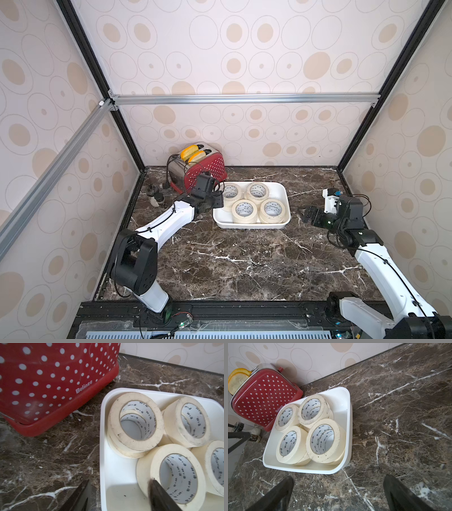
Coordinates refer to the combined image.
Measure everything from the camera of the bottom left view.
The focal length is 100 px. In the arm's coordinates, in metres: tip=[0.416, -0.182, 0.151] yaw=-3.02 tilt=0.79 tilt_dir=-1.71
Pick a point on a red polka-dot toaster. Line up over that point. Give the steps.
Red polka-dot toaster: pixel (41, 380)
Spot straight below the gripper: (104, 470)
Error right in the image ≈ -0.101 m
Error up in the image ≈ 0.117 m
Image right, in the arm's axes = (cos(yaw), sin(yaw)) = (cos(-3.02), sin(-3.02)) = (-0.993, -0.121)
Image up, in the arm's axes = (-sin(yaw), cos(yaw)) = (0.121, -0.993)
Move = error right × image right + error up × image up = -0.101 × (-0.993, -0.121) + 0.117 × (0.121, -0.993) = (0.114, -0.104) m
Target = tip + move = (0.416, -0.182) + (0.114, -0.104) = (0.530, -0.286) m
Distance to move = √(0.114² + (-0.104)²) = 0.154 m
Lined up before moving (within 0.02 m)? 0.154 ≥ 0.02, so no
